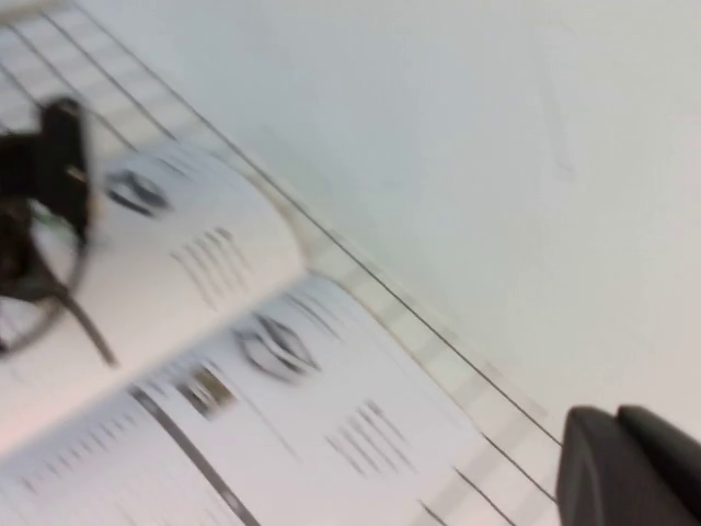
- front-most of the spot at (390, 320), the spot at (622, 124): the spot at (622, 124)
- the spot at (30, 105) depth (from camera): 64 centimeters
- the spot at (451, 289) depth value: 54 centimeters
- farther from camera (the spot at (249, 308) vs the spot at (27, 81)): the spot at (27, 81)
